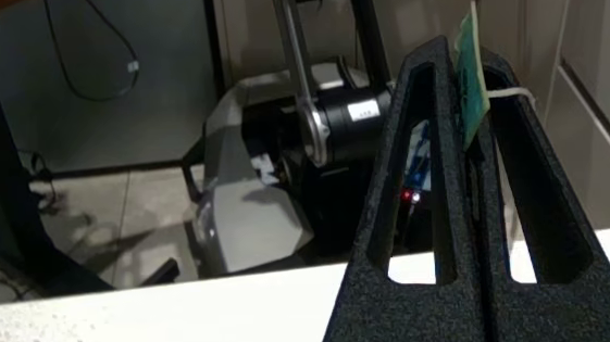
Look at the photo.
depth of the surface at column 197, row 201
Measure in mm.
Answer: About 1463 mm.
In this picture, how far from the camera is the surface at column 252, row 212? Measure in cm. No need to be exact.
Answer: 138 cm from the camera.
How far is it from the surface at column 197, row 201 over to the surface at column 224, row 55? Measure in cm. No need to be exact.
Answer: Estimated: 45 cm.
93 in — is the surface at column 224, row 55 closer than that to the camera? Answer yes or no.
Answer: yes
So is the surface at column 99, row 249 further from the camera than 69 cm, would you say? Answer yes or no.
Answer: yes
